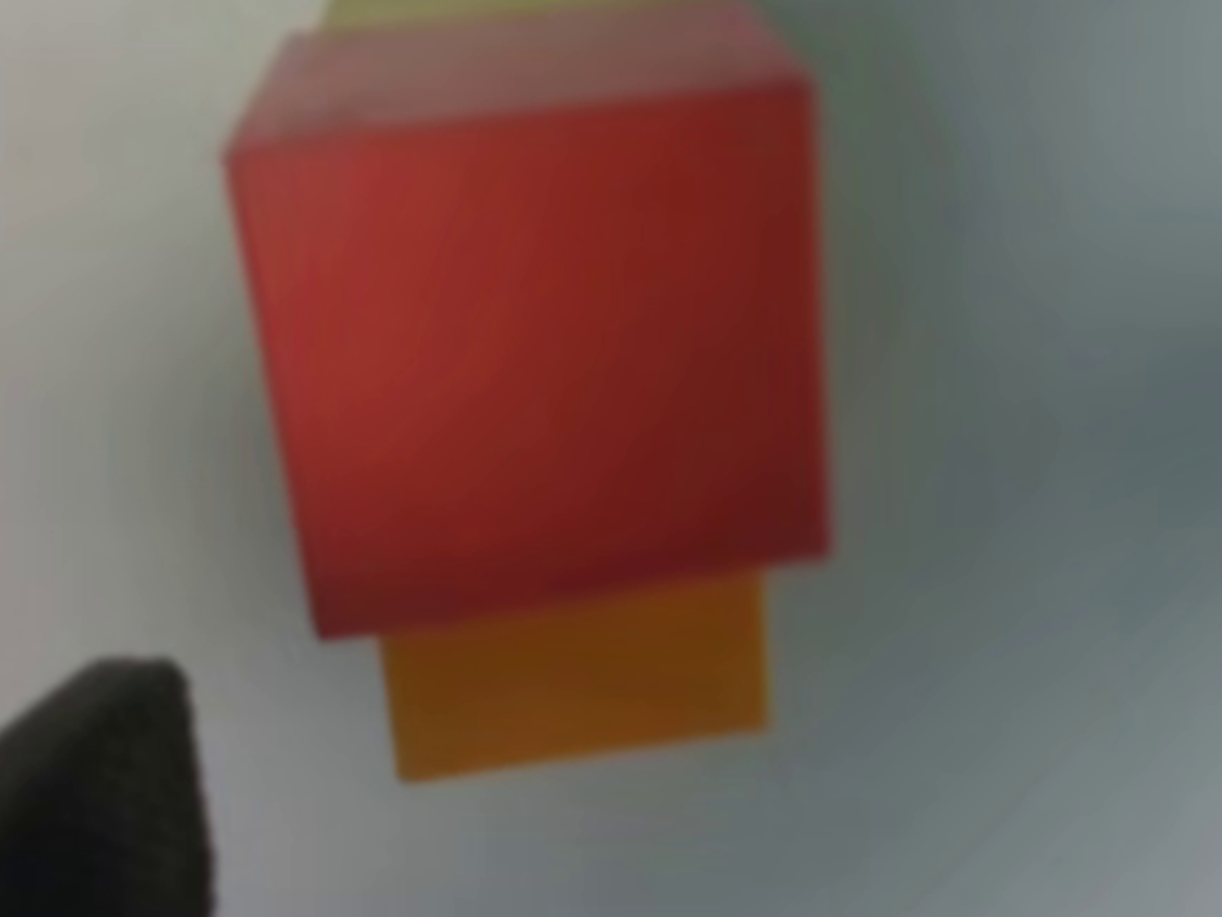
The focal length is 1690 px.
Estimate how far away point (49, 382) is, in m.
0.20
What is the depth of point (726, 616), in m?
0.17
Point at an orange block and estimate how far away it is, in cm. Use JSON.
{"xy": [656, 667], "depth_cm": 17.2}
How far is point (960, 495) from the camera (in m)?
0.23
